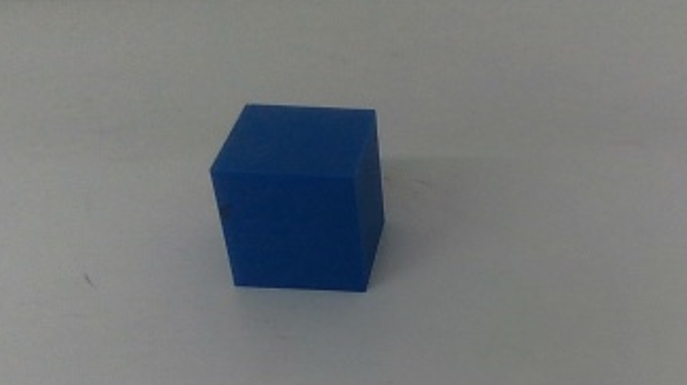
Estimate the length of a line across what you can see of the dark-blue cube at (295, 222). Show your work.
True span ≈ 6.9 cm
Edge pixels: (293, 286), (301, 107)
Span in the image = √((301 - 293)² + (286 - 107)²) = 179 px
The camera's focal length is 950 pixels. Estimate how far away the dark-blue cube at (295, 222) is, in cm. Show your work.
Distance = focal length · true span / span in the image = 950 · 6.9 / 179 = 36.6 cm
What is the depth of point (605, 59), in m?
0.531
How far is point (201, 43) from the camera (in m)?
0.551
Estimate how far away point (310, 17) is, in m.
0.579
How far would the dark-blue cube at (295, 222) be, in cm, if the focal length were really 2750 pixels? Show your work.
Distance = focal length · true span / span in the image = 2750 · 6.9 / 179 = 106.0 cm
